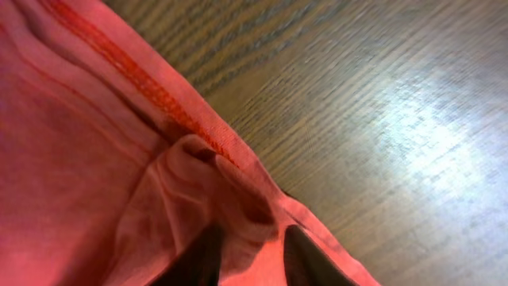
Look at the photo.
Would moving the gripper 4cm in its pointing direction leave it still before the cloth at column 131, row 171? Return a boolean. false
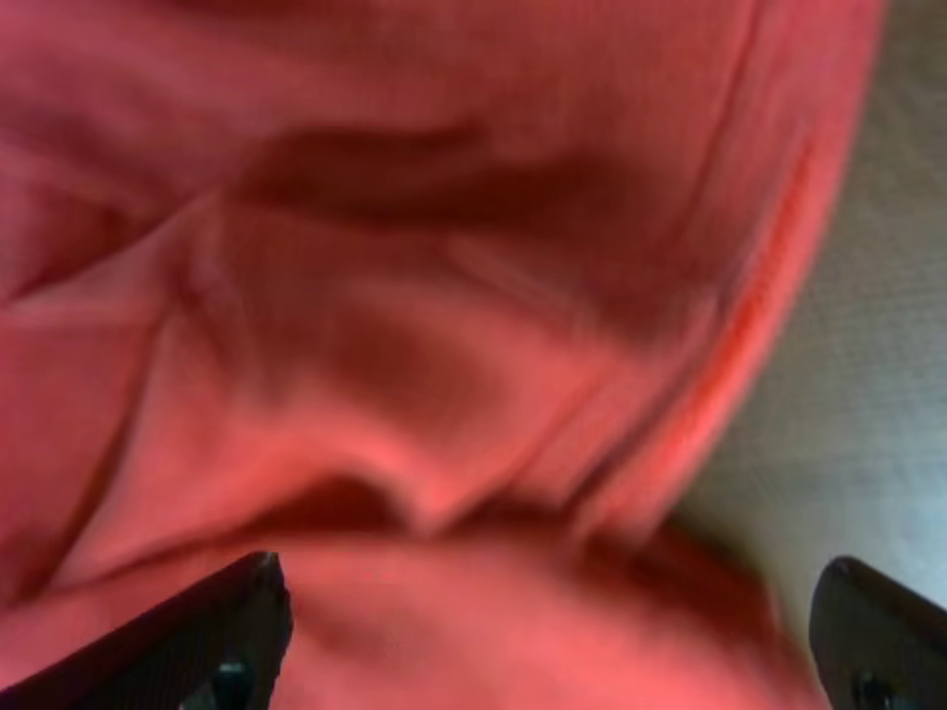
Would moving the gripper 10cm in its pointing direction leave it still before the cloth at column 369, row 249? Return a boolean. false
